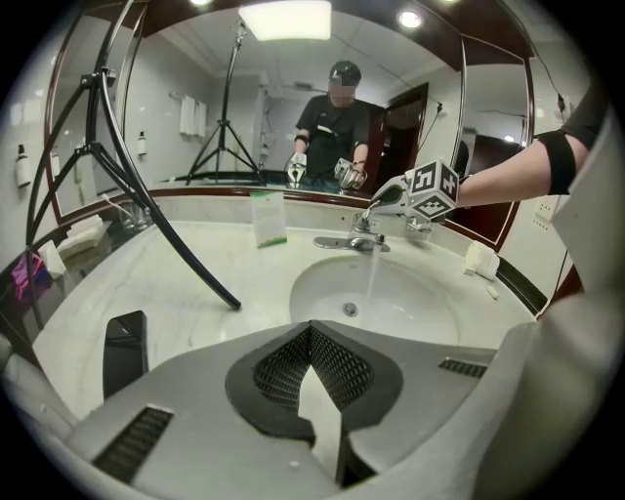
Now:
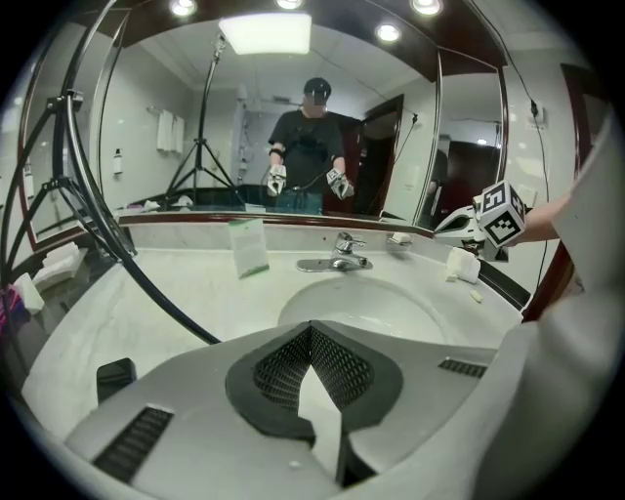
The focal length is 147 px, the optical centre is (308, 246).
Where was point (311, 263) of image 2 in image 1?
[328, 241]
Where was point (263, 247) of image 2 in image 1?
[282, 221]
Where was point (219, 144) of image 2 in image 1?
[240, 129]
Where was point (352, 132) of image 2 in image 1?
[376, 119]
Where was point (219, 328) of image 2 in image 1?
[235, 290]
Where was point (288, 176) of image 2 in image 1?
[308, 164]
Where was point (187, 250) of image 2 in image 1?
[208, 223]
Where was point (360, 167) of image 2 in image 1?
[382, 157]
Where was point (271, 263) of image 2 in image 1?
[289, 237]
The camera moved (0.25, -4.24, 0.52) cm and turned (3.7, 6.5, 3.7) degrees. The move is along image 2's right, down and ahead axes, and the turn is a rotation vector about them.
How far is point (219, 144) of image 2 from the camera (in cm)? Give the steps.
In image 1: (240, 129)
Lens distortion: too large to triangulate
Depth by eye ≈ 130.2 cm
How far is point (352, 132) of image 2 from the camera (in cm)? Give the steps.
In image 1: (376, 119)
Lens distortion: too large to triangulate
Depth by eye ≈ 147.1 cm
